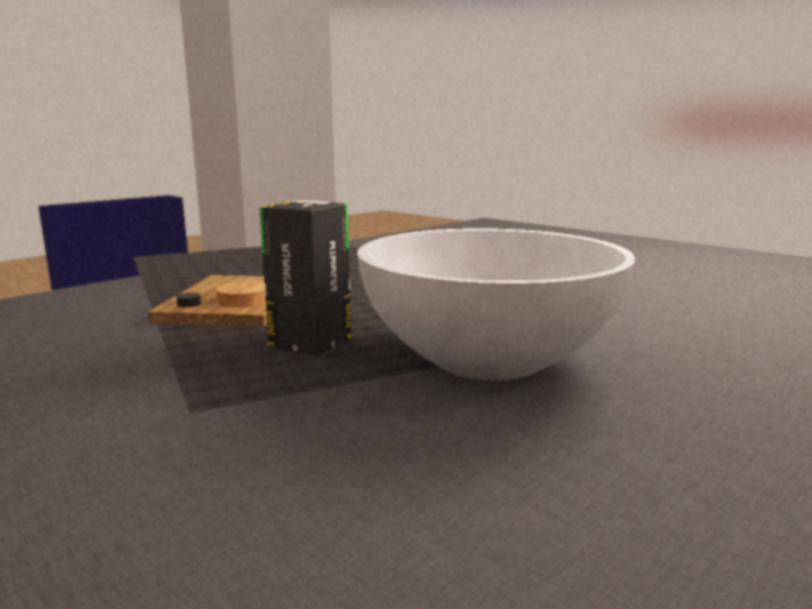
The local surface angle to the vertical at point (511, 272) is 26 deg.
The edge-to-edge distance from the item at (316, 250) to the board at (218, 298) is 0.034 meters.
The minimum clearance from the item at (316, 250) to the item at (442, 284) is 0.021 meters.
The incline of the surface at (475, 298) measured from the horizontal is 84 deg.
